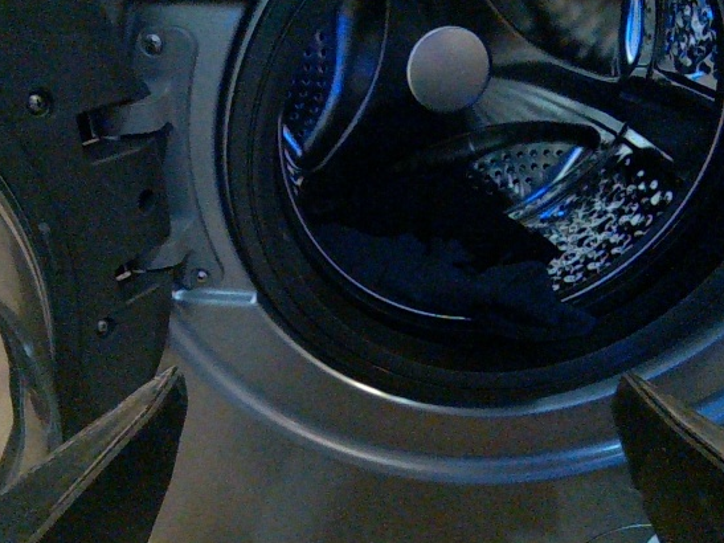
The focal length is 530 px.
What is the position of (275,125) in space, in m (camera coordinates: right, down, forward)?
(-0.050, -0.085, 0.308)

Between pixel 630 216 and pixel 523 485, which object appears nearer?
pixel 523 485

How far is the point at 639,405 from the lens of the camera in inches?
3.59

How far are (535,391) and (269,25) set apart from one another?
1.055 ft

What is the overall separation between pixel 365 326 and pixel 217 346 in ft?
0.369

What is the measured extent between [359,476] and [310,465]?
0.044 meters

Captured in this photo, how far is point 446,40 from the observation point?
2.190 ft

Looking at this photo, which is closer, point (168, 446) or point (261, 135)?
point (168, 446)

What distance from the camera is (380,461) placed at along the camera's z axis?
1.426 feet

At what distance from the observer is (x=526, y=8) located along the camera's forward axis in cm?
66.5

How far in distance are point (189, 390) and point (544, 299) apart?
0.291m

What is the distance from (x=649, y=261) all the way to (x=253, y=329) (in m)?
0.317

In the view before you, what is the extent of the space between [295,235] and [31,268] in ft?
0.650

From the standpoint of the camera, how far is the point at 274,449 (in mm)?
434

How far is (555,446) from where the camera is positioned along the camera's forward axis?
440 millimetres

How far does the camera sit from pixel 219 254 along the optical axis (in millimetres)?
349

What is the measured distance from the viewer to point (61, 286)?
0.246 metres

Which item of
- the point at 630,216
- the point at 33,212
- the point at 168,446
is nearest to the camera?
the point at 168,446

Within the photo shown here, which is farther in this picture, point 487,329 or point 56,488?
point 487,329

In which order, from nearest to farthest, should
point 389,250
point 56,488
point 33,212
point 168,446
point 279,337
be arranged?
1. point 56,488
2. point 168,446
3. point 33,212
4. point 279,337
5. point 389,250

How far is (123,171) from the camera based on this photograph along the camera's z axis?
0.264m

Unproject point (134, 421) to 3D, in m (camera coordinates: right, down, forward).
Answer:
(-0.034, 0.023, 0.078)

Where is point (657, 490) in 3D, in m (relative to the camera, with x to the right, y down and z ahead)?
(0.049, 0.036, 0.086)
